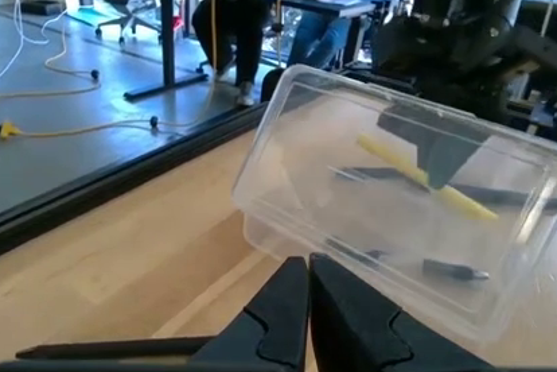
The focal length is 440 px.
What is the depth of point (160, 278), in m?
0.326
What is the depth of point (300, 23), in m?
2.375
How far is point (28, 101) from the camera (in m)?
2.590
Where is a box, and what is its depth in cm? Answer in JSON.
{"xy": [337, 204], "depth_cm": 30.1}
